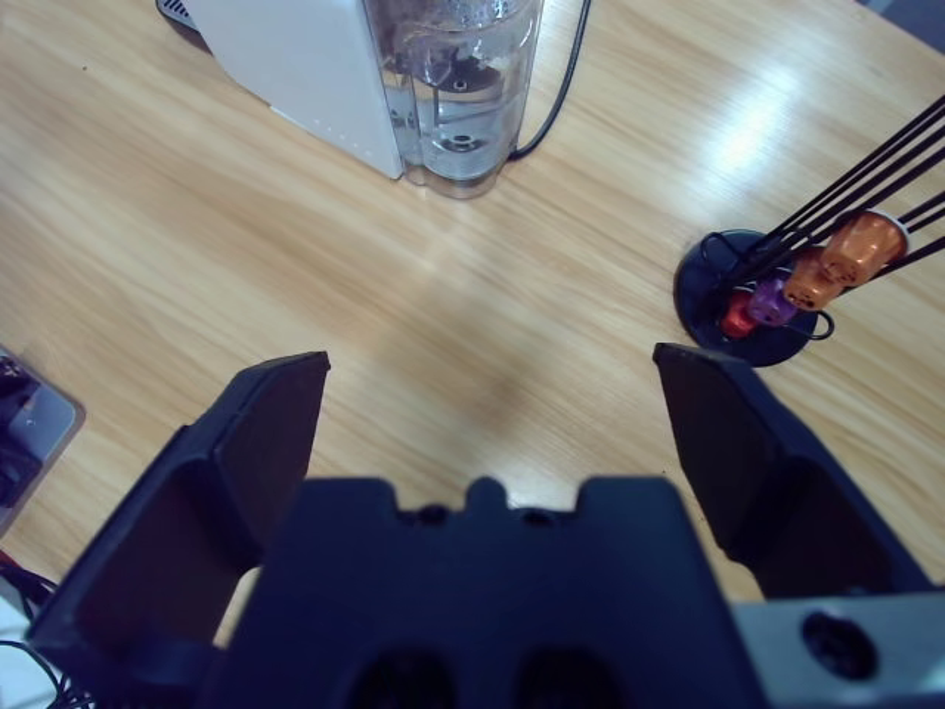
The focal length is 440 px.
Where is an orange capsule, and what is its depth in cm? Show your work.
Position in the image: (871, 240)
Edges: (846, 225), (879, 268)
Size in the image = sqrt((879 - 846)**2 + (268 - 225)**2) = 54 px
Actual size ~ 2.6 cm
Depth = focal length * actual size / size in the image = 440 * 2.6 / 54 = 21.2 cm
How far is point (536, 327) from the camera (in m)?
0.336
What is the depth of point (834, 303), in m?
0.350
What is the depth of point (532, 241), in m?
0.349
